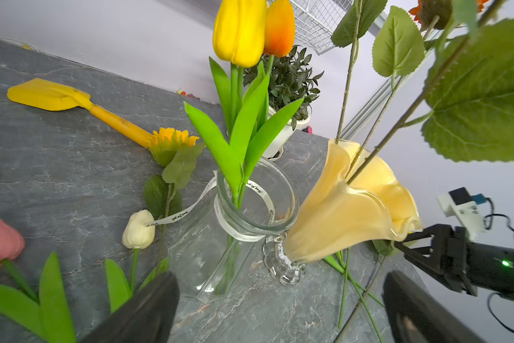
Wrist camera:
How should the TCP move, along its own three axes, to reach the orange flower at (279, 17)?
2 mm right, 107 mm up, 159 mm forward.
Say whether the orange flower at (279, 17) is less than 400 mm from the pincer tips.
Yes.
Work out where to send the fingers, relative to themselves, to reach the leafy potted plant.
33 mm right, 15 mm up, 399 mm forward.
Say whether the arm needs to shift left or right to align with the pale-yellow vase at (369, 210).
Right.
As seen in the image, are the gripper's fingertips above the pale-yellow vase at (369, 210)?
No.
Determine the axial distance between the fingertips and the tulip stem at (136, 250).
133 mm.
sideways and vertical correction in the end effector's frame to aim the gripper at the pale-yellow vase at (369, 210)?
101 mm right, 65 mm down.
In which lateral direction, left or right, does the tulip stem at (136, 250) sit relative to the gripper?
Left.
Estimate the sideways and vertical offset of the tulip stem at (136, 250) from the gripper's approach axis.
177 mm left, 129 mm down.
